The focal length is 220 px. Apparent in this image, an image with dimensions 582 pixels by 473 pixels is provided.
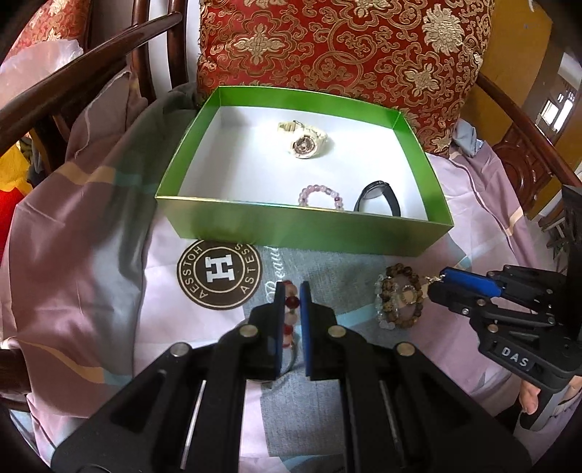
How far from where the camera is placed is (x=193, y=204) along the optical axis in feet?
0.527

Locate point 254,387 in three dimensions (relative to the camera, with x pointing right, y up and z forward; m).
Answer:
(-0.029, -0.124, 0.144)

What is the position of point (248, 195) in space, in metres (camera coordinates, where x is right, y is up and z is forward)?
(-0.048, 0.041, 0.250)

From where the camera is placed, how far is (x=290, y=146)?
269mm

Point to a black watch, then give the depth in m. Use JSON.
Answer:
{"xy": [378, 198], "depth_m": 0.270}

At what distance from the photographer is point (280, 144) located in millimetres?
299

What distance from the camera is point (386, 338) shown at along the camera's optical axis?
18.2 cm

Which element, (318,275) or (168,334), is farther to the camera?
(318,275)

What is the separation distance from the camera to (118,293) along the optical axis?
15.8cm

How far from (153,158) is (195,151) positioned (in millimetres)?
61

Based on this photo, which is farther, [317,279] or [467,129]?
[467,129]

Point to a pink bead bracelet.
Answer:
(320,194)

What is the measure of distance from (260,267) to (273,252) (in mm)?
20

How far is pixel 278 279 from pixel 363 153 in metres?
0.228

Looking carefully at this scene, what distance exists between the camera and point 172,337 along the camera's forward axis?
6.31 inches

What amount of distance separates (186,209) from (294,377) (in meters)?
0.164

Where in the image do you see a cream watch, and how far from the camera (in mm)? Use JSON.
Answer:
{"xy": [303, 140], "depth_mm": 267}

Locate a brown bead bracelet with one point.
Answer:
[402, 295]

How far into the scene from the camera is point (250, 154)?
284 mm

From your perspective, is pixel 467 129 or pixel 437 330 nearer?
pixel 437 330

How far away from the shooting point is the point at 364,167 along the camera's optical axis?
294 millimetres

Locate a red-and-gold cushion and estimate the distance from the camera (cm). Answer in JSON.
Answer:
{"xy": [346, 47], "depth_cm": 19.8}
